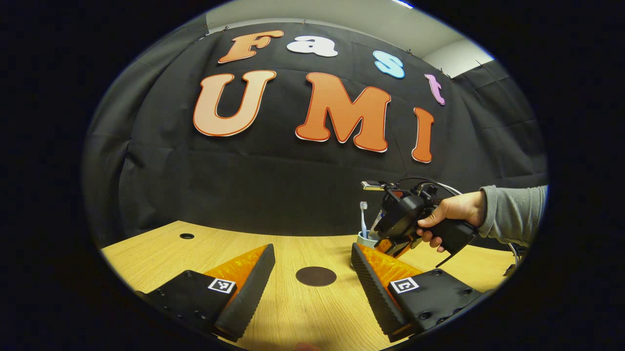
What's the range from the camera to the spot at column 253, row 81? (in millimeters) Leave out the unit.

448

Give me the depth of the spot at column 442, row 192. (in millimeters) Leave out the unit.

683

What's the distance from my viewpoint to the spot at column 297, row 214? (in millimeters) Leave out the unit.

576

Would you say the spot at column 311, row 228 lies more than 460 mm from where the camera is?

yes

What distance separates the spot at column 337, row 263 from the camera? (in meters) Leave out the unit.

0.416

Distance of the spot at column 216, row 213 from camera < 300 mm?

no

